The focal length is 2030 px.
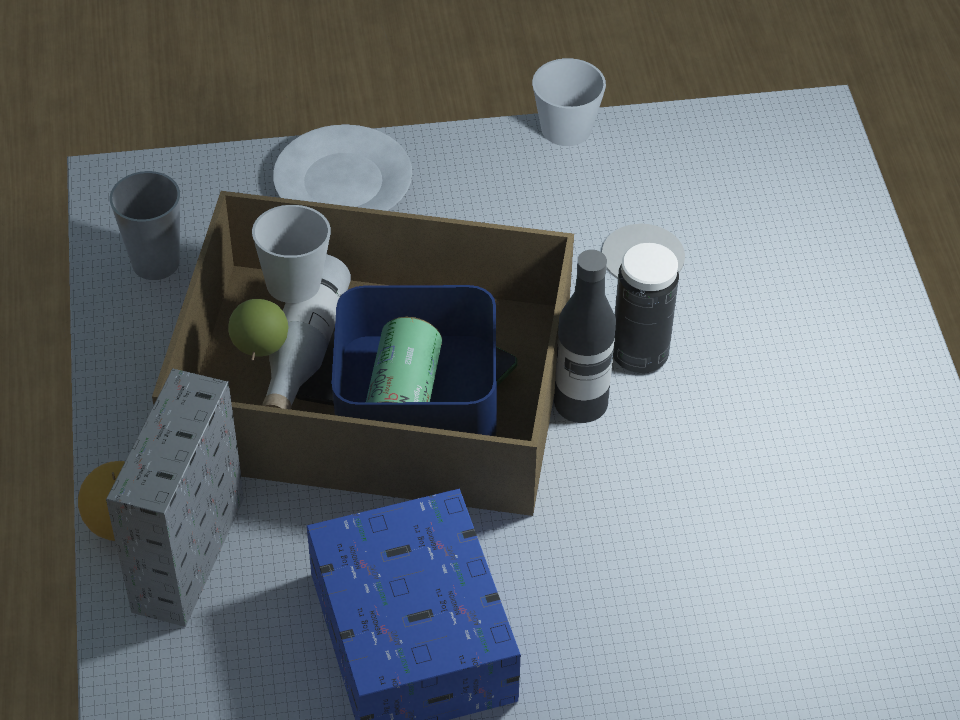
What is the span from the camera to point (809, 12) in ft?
13.165

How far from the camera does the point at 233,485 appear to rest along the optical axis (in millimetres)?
2104

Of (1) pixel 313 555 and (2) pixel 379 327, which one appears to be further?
(2) pixel 379 327

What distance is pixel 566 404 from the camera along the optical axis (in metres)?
2.209

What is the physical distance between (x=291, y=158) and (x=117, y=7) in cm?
167.4

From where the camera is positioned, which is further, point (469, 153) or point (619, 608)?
point (469, 153)

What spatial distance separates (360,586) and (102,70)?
2.142 m

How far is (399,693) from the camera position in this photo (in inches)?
75.59

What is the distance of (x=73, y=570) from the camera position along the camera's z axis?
124.15 inches

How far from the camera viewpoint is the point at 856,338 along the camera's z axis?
2.306 m

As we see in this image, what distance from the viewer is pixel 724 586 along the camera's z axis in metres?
2.090

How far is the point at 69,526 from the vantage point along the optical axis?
10.520ft

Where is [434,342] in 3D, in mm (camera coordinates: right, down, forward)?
(-49, -19, 2180)

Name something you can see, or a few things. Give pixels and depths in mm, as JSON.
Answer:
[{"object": "bin", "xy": [456, 360], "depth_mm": 2233}, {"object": "can", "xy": [405, 361], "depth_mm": 2145}]

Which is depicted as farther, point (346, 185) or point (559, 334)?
point (346, 185)

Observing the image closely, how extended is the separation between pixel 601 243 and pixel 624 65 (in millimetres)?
1577

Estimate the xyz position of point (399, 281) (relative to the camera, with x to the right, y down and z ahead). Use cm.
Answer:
(-9.3, -9.0, 233.8)

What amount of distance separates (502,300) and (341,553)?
449mm
